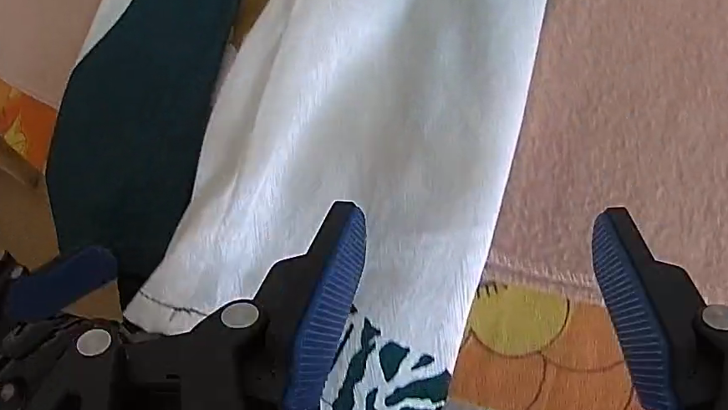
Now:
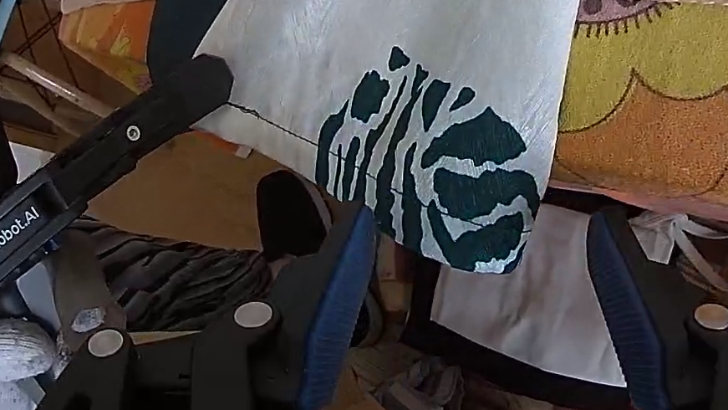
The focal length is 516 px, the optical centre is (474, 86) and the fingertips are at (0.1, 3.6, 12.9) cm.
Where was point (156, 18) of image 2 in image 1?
[57, 140]
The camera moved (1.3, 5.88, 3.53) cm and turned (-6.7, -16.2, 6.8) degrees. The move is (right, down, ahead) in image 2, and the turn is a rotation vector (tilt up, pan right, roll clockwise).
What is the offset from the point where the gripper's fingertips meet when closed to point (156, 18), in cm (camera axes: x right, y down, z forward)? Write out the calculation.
Match in image 1: (57, 140)
Lens distortion: too large to triangulate
Estimated depth ≈ 23.8 cm
Right of the camera ≈ -17.1 cm
Down from the camera ≈ -3.6 cm
From the fingertips = (right, down, depth) - fingertips = (-17.1, -3.6, 23.8) - (0.1, 3.6, 12.9) = (-17.2, -7.2, 10.9) cm
Between the fingers? no
